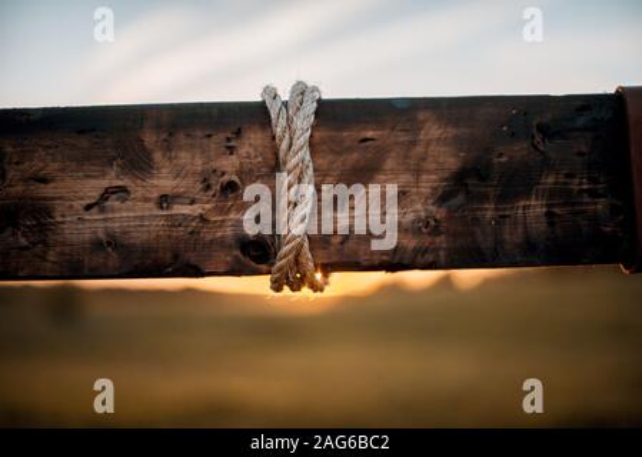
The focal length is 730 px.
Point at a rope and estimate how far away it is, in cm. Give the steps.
Position in the image: (296, 174)
Endpoints: (295, 83), (296, 290)
Apparent size = √((296 − 295)² + (290 − 83)²) = 207 px
Physical size ≈ 18.0 cm
Depth = focal length × physical size ÷ apparent size = 730 × 18.0 ÷ 207 = 63.5 cm
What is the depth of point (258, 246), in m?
0.64
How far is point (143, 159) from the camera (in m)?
0.65
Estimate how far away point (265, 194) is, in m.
0.65
